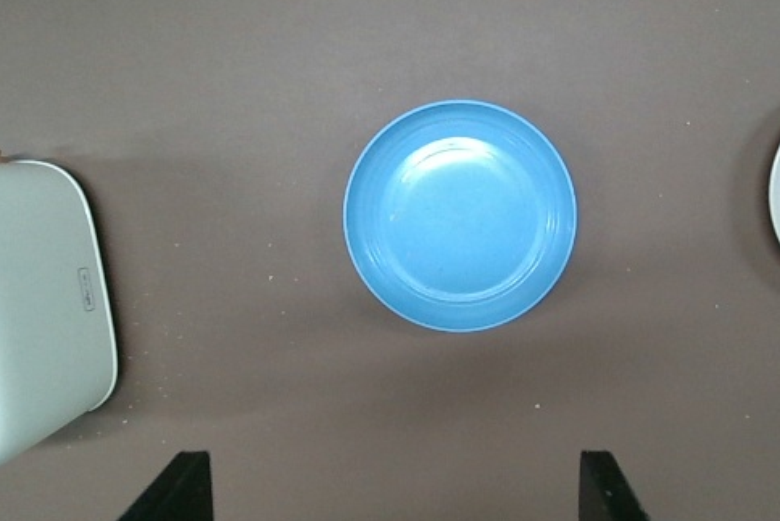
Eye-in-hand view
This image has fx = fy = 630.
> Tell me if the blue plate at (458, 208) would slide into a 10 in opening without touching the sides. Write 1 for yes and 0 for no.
1
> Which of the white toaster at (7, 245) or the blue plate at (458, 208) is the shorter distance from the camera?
white toaster
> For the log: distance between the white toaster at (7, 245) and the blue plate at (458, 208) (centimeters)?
34.5
